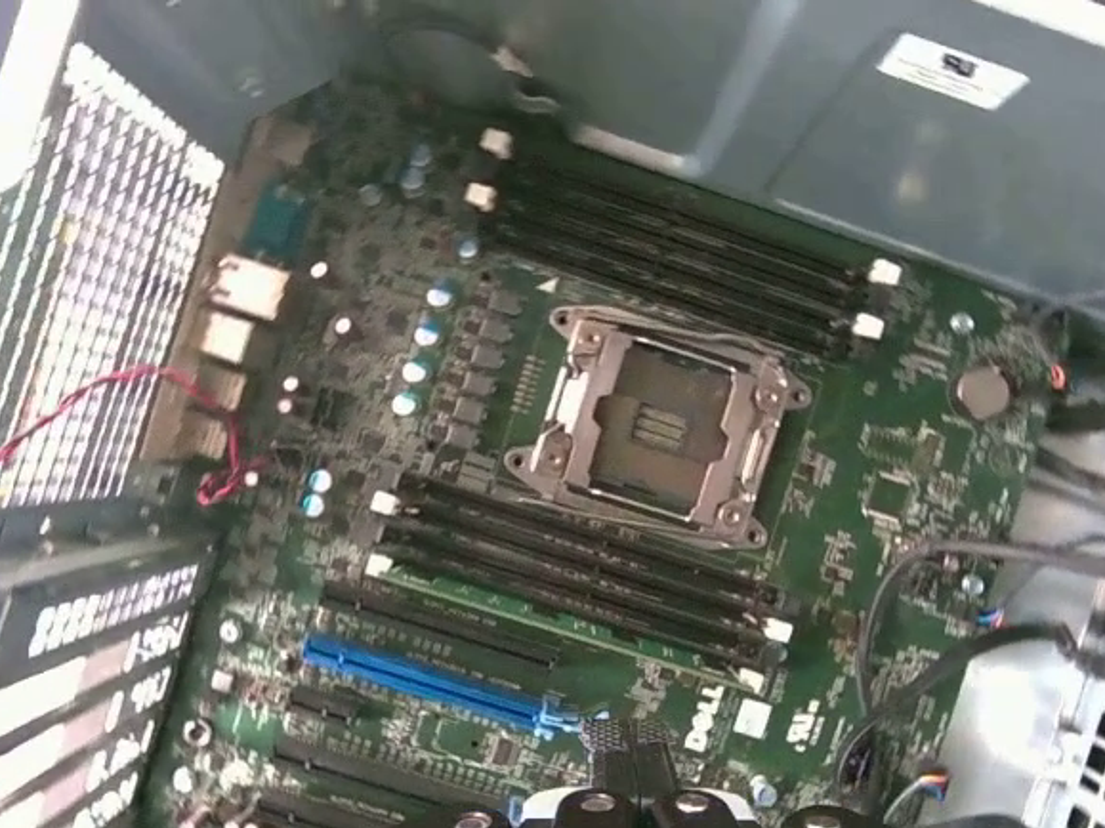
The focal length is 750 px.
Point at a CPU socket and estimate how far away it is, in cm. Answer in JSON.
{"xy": [663, 414], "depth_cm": 28.7}
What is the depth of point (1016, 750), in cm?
31.1
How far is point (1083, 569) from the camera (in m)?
0.24
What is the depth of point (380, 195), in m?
0.28
